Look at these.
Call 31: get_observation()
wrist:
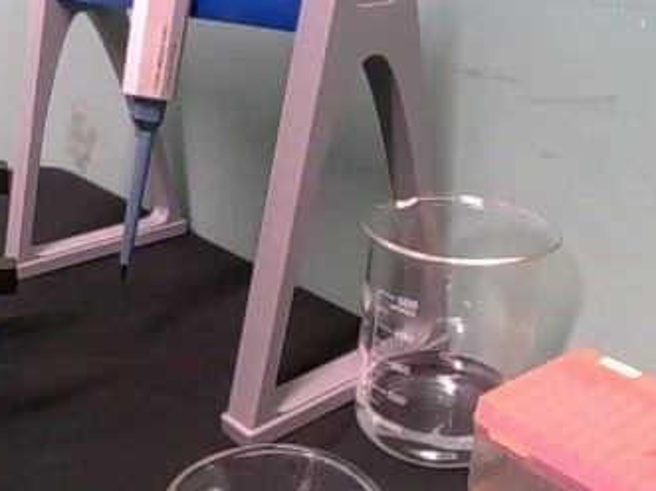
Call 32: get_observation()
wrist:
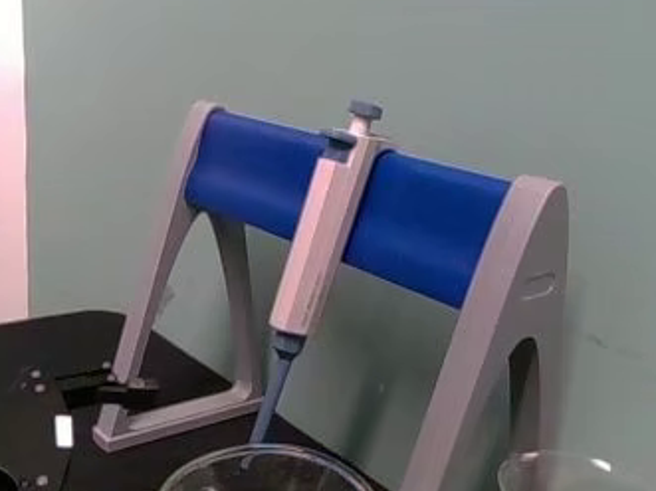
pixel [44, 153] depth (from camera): 39.3 in
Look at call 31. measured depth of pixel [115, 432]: 15.9 in
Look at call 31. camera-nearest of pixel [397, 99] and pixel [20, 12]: Pixel [397, 99]
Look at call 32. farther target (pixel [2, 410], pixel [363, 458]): Pixel [363, 458]
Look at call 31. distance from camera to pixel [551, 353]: 17.5 in
